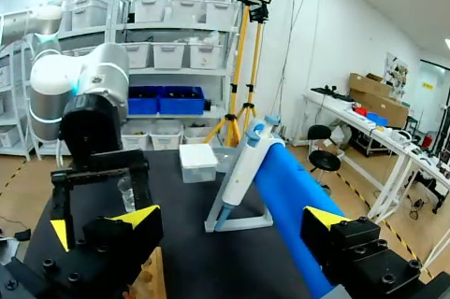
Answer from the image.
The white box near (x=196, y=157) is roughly 10.8 cm across.
